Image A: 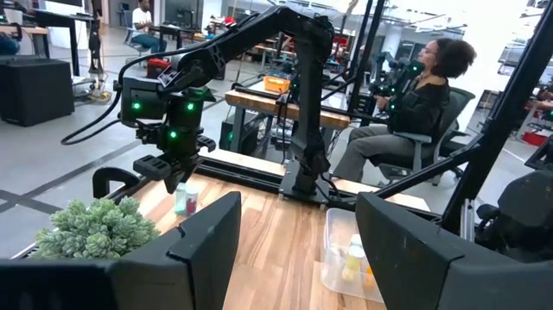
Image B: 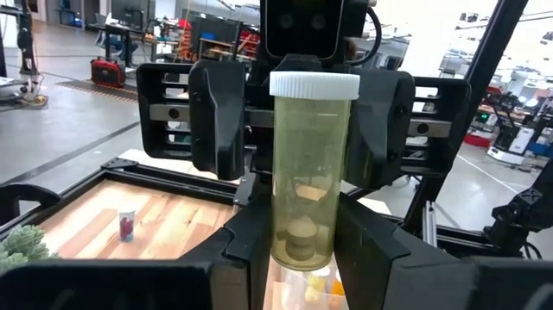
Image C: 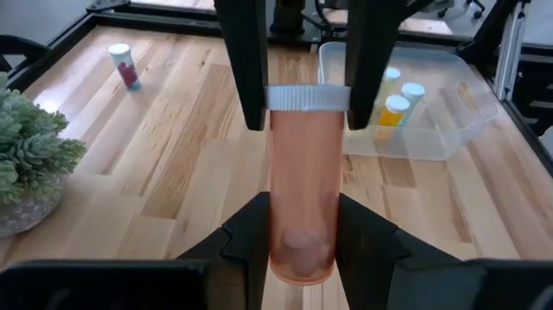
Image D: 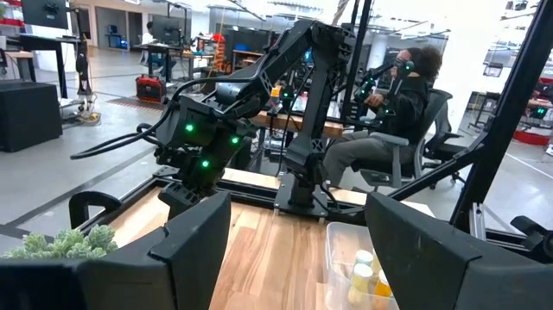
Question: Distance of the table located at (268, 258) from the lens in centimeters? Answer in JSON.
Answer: {"answer_cm": 51.4}

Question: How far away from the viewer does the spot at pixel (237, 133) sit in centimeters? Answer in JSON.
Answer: {"answer_cm": 40.0}

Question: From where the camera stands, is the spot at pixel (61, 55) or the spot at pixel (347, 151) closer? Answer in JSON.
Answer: {"answer": "spot at pixel (347, 151)"}

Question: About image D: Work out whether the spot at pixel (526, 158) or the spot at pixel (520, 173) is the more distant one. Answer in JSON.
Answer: {"answer": "spot at pixel (526, 158)"}

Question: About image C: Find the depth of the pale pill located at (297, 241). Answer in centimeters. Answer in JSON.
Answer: {"answer_cm": 8.8}

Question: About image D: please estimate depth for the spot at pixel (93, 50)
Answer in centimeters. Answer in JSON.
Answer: {"answer_cm": 518.3}

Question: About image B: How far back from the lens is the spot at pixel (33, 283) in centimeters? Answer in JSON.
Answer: {"answer_cm": 3.4}

